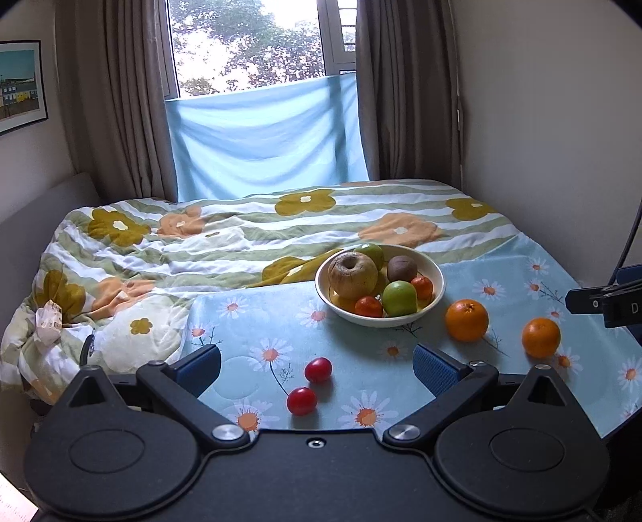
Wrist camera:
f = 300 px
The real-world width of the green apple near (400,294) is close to 48 millimetres.
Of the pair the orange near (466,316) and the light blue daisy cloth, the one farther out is the light blue daisy cloth.
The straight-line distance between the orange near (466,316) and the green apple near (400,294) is 94 millimetres.
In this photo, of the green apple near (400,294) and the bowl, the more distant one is the bowl.
